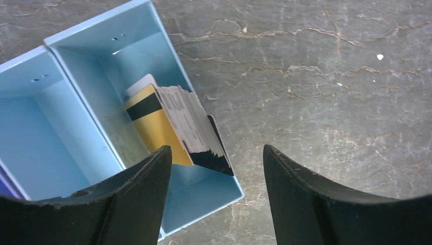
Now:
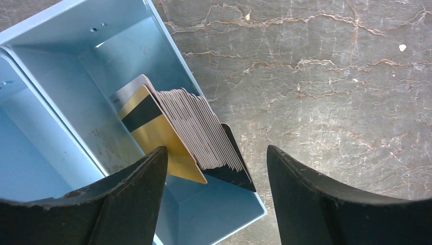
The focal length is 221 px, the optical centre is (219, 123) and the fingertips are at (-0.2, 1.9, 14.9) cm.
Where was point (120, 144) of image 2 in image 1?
[125, 130]
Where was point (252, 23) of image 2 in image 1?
[248, 34]
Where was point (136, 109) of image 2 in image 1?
[141, 103]
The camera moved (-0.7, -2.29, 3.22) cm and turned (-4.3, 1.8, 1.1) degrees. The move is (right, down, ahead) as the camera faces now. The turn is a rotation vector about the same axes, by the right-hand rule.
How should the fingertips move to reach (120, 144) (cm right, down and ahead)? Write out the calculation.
In image 1: (125, 130)
Lens distortion: small
With the camera's turn undone = (125, 130) rotated by (4.3, -1.8, -1.1) degrees = (117, 115)
Parallax in y = 115 - 144 = -29 px
Pixels from centre = 115 - 123 = -8 px
Depth = (focal length * move down - pixels from centre * move ahead) / parallax = (221 * (-2.29) - (-8) * 3.22) / (-29) = (-506.09 - (-25.76)) / (-29) = -480.33 / (-29) = 16.6 cm
Right of the camera = (x - centre x) * depth / focal length = (120 - 219) * 16.6 / 221 = -7.4 cm
Down from the camera = (y - centre y) * depth / focal length = (144 - 123) * 16.6 / 221 = 1.6 cm
Offset = (right, down, depth) - fingertips = (-7.4, 1.6, 16.6) - (-0.2, 1.9, 14.9) = (-7.2, -0.3, 1.7) cm
Would the fingertips close on that exact spot? no
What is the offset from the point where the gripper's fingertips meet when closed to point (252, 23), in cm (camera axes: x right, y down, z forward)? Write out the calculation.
In image 1: (248, 34)
Lens distortion: small
With the camera's turn undone = (248, 34) rotated by (4.3, -1.8, -1.1) degrees = (240, 14)
Parallax in x = 240 - 252 = -12 px
Pixels from centre = 240 - 219 = 21 px
Depth = (focal length * move right - pixels from centre * move ahead) / parallax = (221 * (-0.7) - 21 * 3.22) / (-12) = (-154.7 - 67.62) / (-12) = -222.32 / (-12) = 18.5 cm
Right of the camera = (x - centre x) * depth / focal length = (252 - 219) * 18.5 / 221 = 2.8 cm
Down from the camera = (y - centre y) * depth / focal length = (23 - 123) * 18.5 / 221 = -8.4 cm
Offset = (right, down, depth) - fingertips = (2.8, -8.4, 18.5) - (-0.2, 1.9, 14.9) = (3.0, -10.3, 3.6) cm
Would the fingertips close on that exact spot? no
